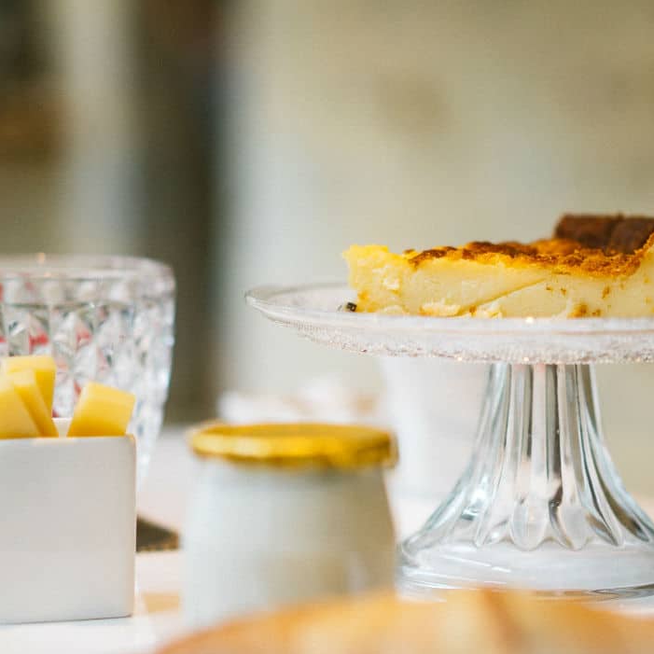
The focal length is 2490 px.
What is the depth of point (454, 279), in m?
0.93
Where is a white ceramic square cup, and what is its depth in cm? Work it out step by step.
Position in the image: (48, 526)
Edges: (21, 439), (75, 619)
Size in the image = √((75 − 21)² + (619 − 439)²) = 188 px
Real size ≈ 6.3 cm
Distance = focal length × real size ÷ size in the image = 2490 × 6.3 ÷ 188 = 83.4 cm
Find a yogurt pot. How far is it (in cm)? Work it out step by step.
Position in the image: (285, 517)
Edges: (184, 567), (392, 461)
Size in the image = √((392 − 184)² + (567 − 461)²) = 233 px
Real size ≈ 7.3 cm
Distance = focal length × real size ÷ size in the image = 2490 × 7.3 ÷ 233 = 78.0 cm
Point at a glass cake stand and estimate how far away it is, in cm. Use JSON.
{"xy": [549, 433], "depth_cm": 91.2}
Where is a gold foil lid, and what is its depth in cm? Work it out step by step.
Position in the image: (295, 445)
Edges: (191, 439), (396, 449)
Size in the image = √((396 − 191)² + (449 − 439)²) = 205 px
Real size ≈ 6.4 cm
Distance = focal length × real size ÷ size in the image = 2490 × 6.4 ÷ 205 = 77.7 cm
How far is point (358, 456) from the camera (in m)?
0.78
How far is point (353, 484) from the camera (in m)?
0.79
